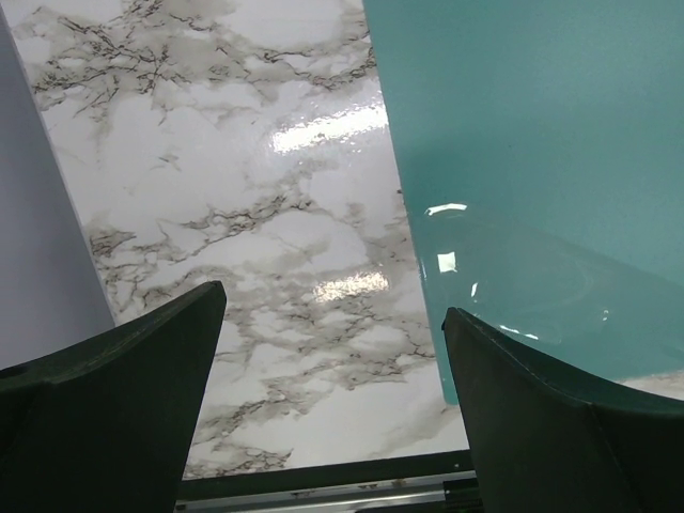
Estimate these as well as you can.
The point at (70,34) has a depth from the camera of 29 cm.
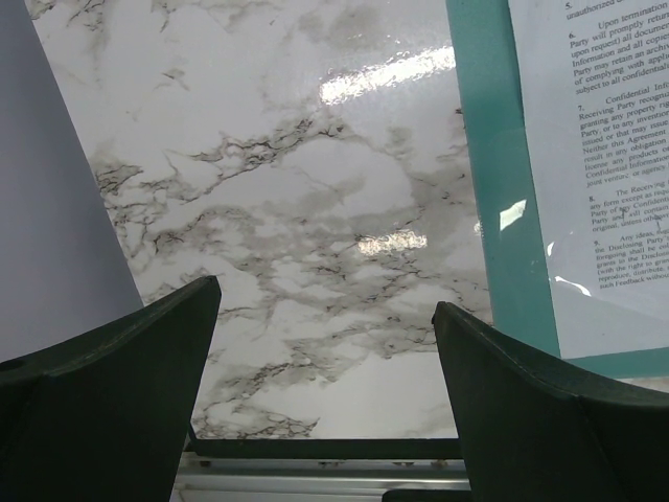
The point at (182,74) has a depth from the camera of 25 cm.
